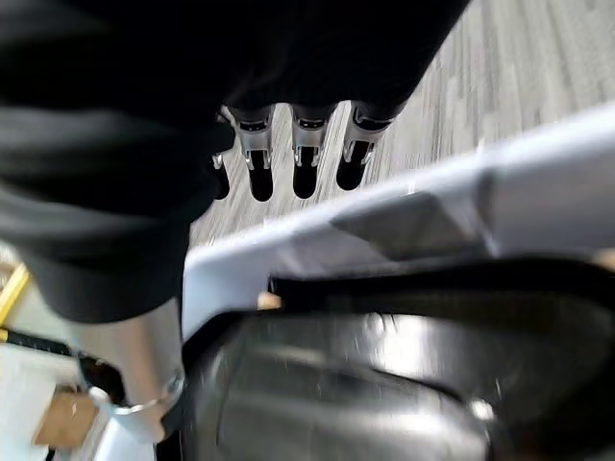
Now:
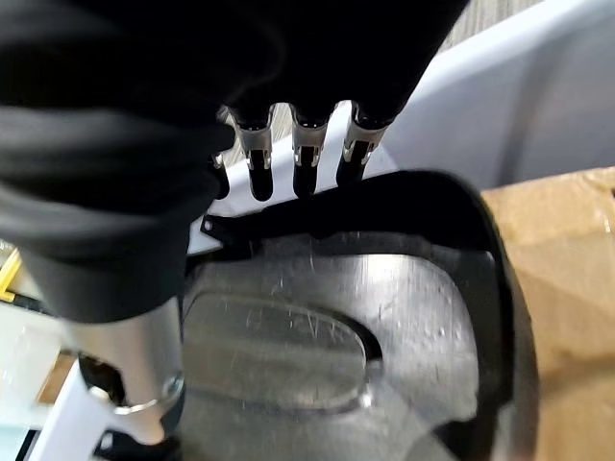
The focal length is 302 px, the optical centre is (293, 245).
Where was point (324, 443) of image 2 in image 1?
out of view
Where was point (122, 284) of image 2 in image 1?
on the gripper
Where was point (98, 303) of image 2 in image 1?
on the gripper
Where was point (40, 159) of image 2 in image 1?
on the gripper
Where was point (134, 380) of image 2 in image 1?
on the gripper
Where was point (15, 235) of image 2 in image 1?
on the gripper
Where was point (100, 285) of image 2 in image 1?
on the gripper
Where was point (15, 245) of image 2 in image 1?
on the gripper
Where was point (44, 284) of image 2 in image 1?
on the gripper
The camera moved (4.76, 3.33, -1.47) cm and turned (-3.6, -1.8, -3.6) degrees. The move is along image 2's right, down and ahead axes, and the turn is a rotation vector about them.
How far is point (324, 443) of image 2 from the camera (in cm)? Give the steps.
Same point in image 1: out of view, so can't triangulate
Estimated depth ≈ 14.6 cm
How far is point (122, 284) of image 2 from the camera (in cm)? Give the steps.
Same point in image 1: it moves with the camera, so can't triangulate
Estimated depth ≈ 5.2 cm
